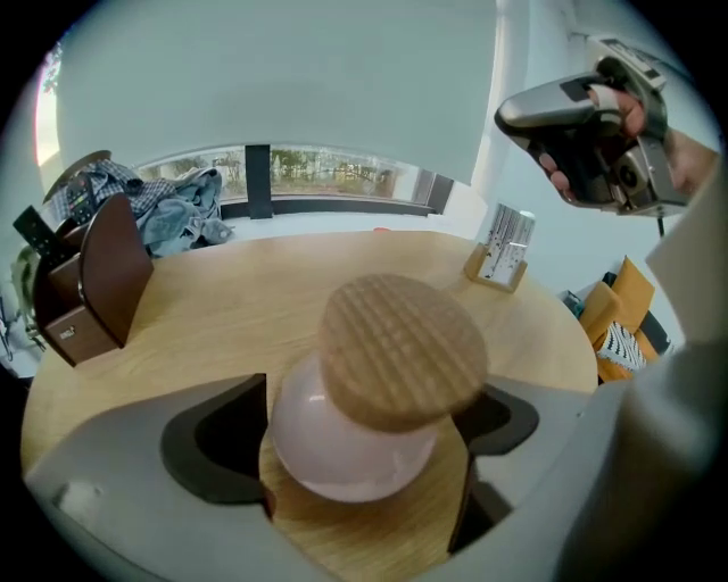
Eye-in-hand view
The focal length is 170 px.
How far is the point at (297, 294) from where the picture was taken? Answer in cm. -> 17.9 centimetres, roughly.
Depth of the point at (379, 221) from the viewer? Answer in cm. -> That's 69.0 centimetres.
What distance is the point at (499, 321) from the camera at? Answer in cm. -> Its depth is about 20.7 centimetres.
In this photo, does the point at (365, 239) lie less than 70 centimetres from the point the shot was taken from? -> yes
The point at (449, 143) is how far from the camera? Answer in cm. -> Somewhere near 54.1 centimetres.
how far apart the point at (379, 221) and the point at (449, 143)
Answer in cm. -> They're about 45.9 centimetres apart.
